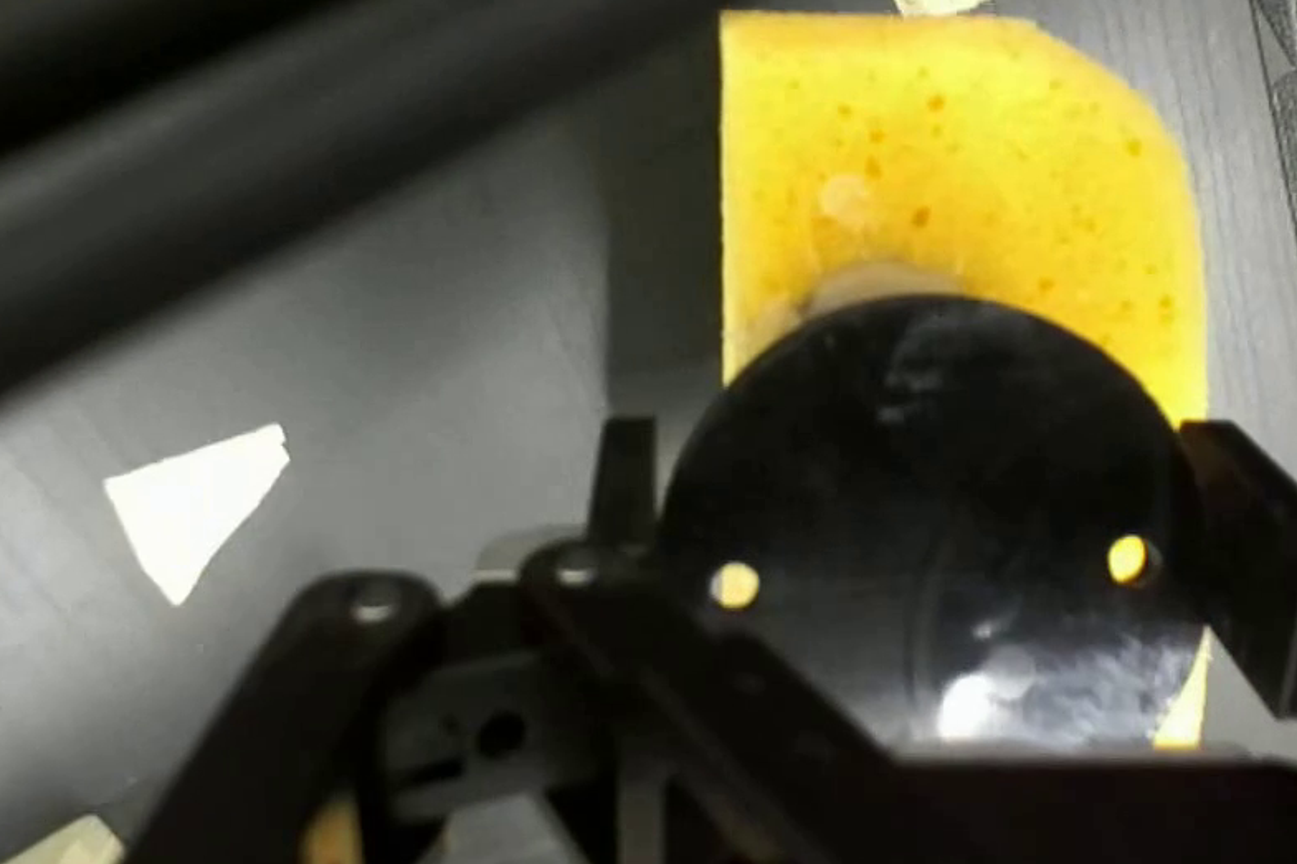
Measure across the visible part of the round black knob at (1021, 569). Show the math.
True size ≈ 6.4 cm
Opposite edges: (749, 364), (1178, 687)
Size in pixels = sqrt((1178 - 749)^2 + (687 - 364)^2) = 537 px
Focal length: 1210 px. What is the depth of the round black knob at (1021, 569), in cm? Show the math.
Depth = focal length * true size / size in pixels = 1210 * 6.4 / 537 = 14.4 cm
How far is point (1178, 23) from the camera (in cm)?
31.2
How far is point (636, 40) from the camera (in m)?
0.305
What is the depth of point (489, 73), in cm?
30.4
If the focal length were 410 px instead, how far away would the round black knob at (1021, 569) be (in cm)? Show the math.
Depth = focal length * true size / size in pixels = 410 * 6.4 / 537 = 4.9 cm
